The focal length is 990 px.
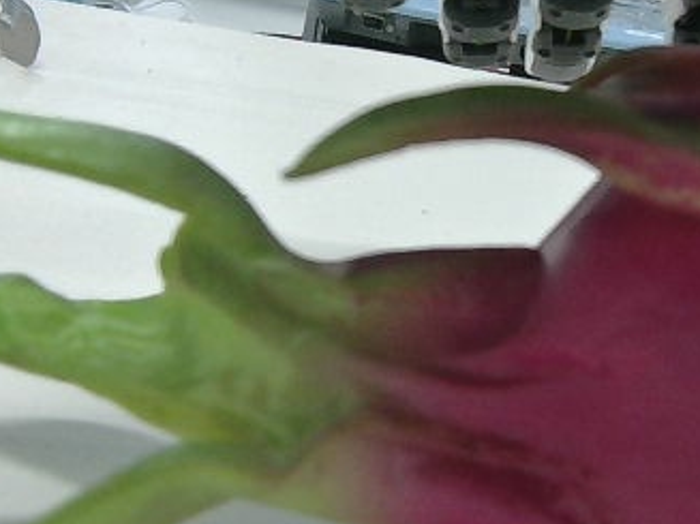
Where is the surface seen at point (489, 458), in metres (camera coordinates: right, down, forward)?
(0.015, 0.021, 0.109)

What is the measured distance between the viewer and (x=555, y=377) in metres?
0.105

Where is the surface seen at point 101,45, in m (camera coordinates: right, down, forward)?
(-0.118, -0.104, 0.485)

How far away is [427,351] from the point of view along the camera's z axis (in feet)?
0.367

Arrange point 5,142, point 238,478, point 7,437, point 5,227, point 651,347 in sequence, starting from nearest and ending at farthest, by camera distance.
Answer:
point 651,347 → point 238,478 → point 5,142 → point 7,437 → point 5,227

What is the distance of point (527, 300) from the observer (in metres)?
0.108

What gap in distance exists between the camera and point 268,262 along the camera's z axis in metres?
0.126

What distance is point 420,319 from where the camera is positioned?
0.113 meters

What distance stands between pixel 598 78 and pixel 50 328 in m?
0.083

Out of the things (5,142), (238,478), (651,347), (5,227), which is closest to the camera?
(651,347)

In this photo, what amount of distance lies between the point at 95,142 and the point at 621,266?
0.283ft

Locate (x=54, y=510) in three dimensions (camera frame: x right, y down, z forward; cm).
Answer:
(-5.0, 4.2, 18.1)

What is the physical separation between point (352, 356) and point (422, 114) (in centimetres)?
3.0

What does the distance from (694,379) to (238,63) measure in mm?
420

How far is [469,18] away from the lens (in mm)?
175

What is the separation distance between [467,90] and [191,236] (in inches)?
1.62

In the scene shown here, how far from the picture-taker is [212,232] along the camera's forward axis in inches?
5.16

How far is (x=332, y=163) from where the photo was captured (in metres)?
0.135

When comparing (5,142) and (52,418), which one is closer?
(5,142)

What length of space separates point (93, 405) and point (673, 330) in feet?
0.503

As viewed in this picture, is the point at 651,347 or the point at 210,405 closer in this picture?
the point at 651,347

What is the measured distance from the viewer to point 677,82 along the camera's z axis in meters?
0.103

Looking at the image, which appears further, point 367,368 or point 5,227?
point 5,227
